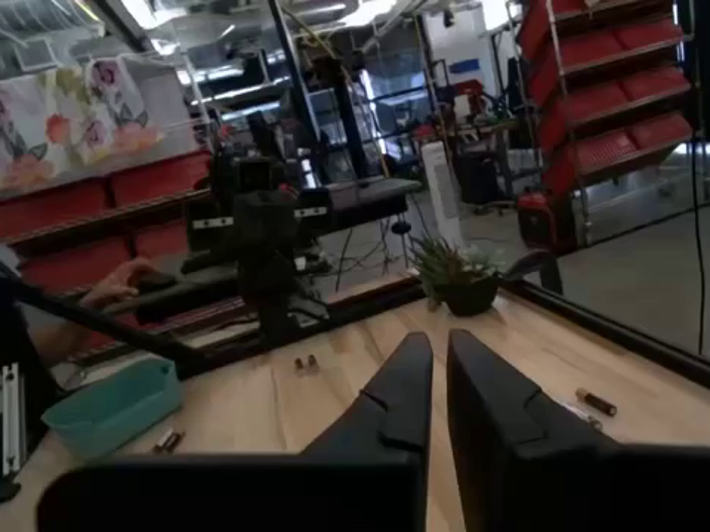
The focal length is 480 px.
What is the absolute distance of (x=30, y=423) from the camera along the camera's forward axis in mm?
689

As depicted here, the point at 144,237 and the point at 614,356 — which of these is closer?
the point at 614,356

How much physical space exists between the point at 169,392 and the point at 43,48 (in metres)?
4.335

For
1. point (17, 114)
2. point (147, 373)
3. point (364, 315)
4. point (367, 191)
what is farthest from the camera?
point (17, 114)

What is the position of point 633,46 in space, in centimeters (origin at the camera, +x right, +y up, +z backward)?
(187.2, 147.5, -312.0)

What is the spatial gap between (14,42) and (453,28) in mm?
3576

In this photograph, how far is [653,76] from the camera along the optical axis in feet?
10.801

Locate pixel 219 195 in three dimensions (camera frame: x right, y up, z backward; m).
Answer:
(-0.185, 0.096, -0.672)

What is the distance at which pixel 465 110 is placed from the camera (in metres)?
4.371

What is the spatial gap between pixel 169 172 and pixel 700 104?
3499mm

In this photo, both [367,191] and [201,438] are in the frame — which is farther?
[367,191]

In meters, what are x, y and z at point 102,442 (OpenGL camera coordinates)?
(-0.305, -0.214, -0.594)

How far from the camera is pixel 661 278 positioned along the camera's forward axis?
2.462 m

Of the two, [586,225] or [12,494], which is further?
[586,225]

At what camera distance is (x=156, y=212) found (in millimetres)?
2507

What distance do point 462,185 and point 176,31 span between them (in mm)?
2841

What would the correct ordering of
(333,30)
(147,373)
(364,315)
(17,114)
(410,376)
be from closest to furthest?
(410,376) → (147,373) → (364,315) → (17,114) → (333,30)

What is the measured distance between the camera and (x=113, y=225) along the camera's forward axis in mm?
2473

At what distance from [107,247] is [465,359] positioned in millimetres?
2717

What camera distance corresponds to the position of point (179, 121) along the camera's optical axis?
2475 millimetres

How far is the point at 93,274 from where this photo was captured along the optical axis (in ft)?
8.182

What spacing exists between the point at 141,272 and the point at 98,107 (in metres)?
1.514

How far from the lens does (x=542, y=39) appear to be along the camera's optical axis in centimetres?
308.1
